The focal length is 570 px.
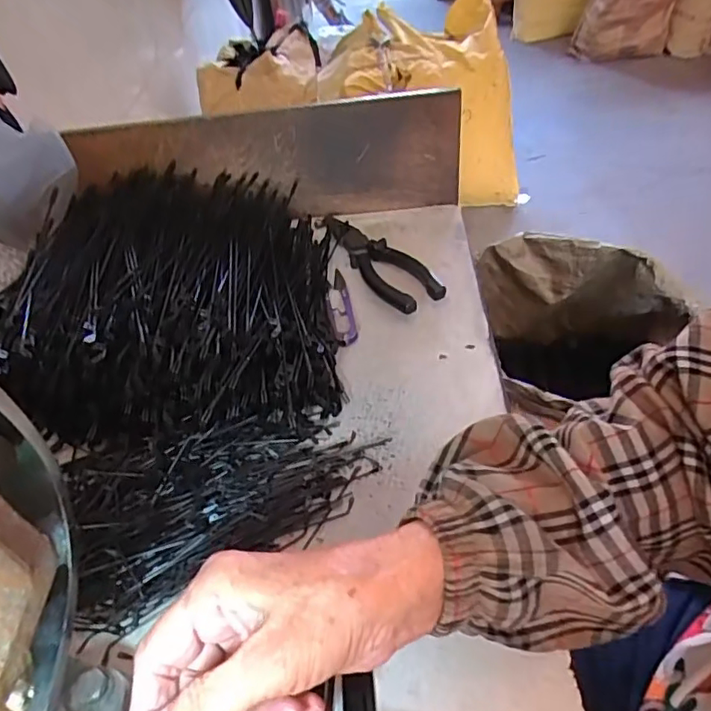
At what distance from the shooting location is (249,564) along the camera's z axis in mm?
247

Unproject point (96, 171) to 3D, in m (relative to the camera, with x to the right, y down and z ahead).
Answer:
(-0.258, -0.183, 0.577)

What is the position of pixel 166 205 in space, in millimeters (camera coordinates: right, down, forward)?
(-175, -139, 537)

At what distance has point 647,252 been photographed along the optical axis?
2.21 m

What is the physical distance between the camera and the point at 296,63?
1.50 metres

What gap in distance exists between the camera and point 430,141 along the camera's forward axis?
56.3cm

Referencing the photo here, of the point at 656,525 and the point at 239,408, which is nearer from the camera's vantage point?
the point at 656,525

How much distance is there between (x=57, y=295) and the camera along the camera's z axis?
17.31 inches

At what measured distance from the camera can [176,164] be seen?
0.58 metres

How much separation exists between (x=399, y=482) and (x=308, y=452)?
0.07m

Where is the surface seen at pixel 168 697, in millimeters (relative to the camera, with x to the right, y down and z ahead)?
(-79, 144, 236)

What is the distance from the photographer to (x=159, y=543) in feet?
1.13

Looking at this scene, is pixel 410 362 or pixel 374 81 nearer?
pixel 410 362

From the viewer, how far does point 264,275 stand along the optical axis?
461 mm

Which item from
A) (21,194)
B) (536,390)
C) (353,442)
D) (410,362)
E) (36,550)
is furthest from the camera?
(536,390)

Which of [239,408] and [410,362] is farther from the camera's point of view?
[410,362]

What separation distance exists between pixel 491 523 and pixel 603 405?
0.10 m

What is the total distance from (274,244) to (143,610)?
1.002 ft

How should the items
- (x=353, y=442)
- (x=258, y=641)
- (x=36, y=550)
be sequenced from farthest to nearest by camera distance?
(x=353, y=442) > (x=258, y=641) > (x=36, y=550)

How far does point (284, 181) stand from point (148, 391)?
0.29 meters

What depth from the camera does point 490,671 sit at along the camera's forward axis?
0.29 metres

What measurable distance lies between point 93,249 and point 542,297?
0.61 metres

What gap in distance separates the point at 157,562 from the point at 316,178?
1.332 feet
